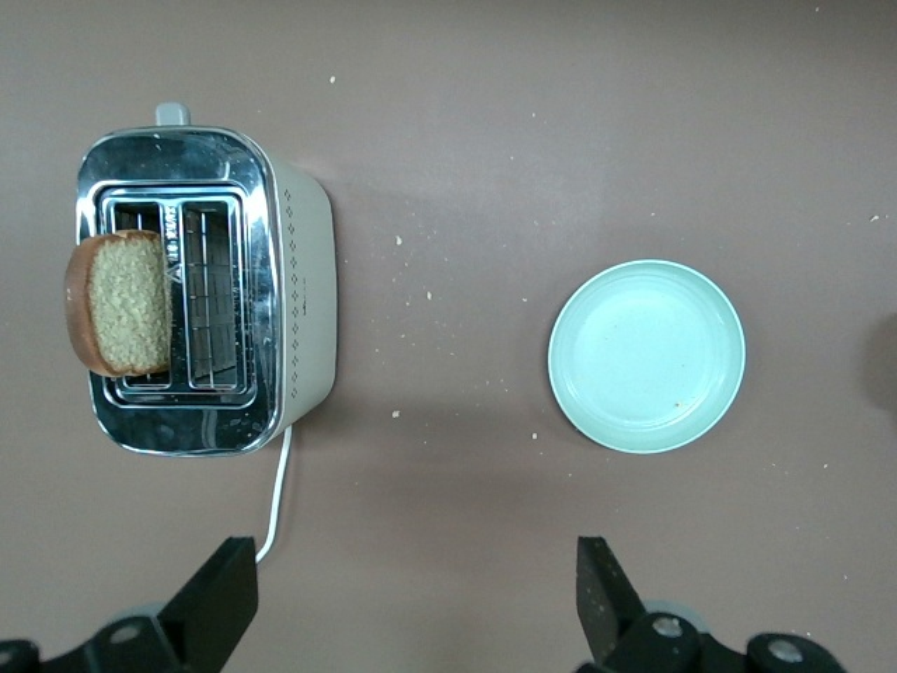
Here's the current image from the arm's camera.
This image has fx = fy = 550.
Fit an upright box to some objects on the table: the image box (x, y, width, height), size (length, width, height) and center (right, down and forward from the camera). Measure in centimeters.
1. white and chrome toaster: [77, 104, 259, 352], [26.6, 15.2, 18.5], [-19.0, -5.2, 48.9] cm
2. light turquoise plate: [548, 259, 198, 194], [19.4, 19.3, 1.5], [20.2, 2.1, 56.0] cm

